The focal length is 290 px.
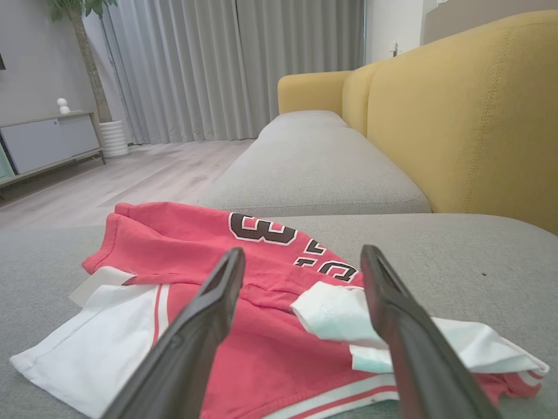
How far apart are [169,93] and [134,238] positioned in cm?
391.1

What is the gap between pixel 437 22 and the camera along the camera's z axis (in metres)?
1.38

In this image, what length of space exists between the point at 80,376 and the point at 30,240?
1.214ft

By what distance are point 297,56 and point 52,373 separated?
3768 mm

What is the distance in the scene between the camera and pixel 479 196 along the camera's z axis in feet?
1.82

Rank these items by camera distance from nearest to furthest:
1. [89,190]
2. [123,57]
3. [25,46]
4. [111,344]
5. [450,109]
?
[111,344] → [450,109] → [89,190] → [25,46] → [123,57]

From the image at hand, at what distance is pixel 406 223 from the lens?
16.39 inches

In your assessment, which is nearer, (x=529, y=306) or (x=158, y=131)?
(x=529, y=306)

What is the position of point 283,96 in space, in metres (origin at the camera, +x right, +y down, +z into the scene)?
(0.046, -1.050, 2.778)

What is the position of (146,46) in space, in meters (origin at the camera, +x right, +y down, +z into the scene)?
(-1.544, -1.900, 3.575)

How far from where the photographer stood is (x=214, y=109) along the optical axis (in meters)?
3.74

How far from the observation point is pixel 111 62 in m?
3.63

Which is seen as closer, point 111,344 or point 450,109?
point 111,344

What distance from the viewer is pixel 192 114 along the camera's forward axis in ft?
12.47

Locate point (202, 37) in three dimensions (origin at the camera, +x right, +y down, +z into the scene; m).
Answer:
(-0.869, -1.962, 3.475)

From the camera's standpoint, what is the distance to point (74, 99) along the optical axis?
299.0 cm

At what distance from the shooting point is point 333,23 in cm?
329.8

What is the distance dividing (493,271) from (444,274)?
57 millimetres

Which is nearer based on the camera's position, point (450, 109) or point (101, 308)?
point (101, 308)

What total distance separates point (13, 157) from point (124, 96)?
2033 mm

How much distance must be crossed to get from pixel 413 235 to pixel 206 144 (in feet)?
11.48

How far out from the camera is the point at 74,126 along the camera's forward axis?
8.552 feet

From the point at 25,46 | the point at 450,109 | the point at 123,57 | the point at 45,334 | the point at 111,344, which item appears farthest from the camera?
the point at 123,57
